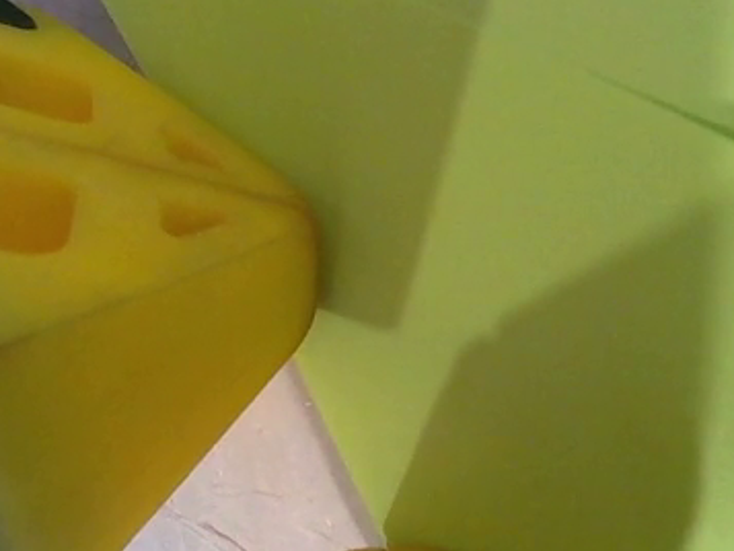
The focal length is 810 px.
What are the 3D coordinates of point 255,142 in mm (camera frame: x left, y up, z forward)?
(11, 13, 80)

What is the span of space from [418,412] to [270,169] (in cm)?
2.8

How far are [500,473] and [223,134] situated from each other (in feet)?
0.139

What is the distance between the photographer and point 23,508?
0.191 ft

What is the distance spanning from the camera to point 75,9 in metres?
0.096

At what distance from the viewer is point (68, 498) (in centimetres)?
6.1

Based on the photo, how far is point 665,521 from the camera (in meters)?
0.065

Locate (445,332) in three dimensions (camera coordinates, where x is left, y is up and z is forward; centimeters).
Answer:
(-0.7, -0.5, 7.3)

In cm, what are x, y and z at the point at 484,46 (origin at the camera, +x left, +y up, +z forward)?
(-0.9, 1.7, 6.1)

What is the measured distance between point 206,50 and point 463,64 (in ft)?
0.097

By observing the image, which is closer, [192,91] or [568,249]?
[568,249]

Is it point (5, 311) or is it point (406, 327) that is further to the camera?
point (406, 327)

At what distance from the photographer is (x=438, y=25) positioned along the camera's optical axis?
0.207 feet

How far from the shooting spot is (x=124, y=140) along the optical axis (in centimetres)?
7.2

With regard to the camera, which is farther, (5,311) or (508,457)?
(508,457)

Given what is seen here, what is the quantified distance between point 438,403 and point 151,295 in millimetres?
31

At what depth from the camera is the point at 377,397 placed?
8.1 centimetres

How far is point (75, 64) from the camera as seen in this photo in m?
0.077

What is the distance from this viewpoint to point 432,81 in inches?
2.57
